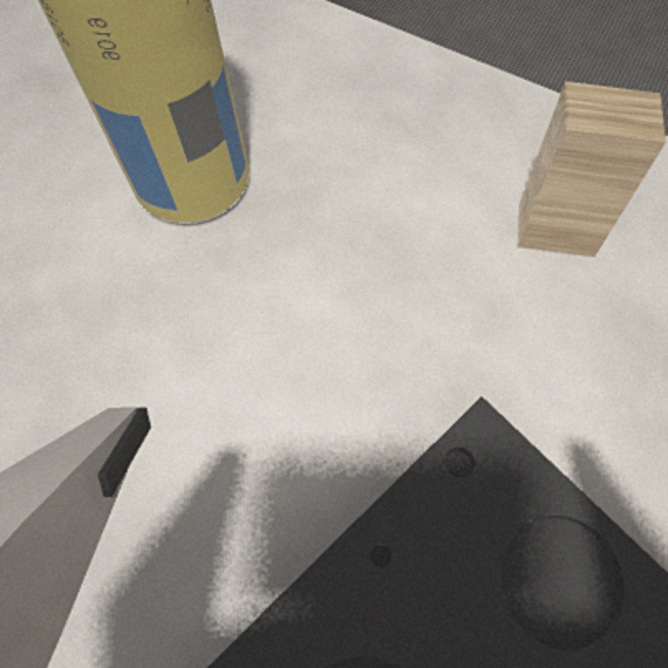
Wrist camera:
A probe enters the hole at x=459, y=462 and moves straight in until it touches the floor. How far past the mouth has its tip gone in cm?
0.7
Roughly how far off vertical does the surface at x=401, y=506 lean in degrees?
90
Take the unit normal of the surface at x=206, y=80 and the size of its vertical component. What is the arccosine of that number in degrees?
90
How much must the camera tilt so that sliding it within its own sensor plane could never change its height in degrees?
24
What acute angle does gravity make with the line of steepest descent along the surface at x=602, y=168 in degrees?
0
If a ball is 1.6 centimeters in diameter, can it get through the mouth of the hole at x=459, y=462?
No.
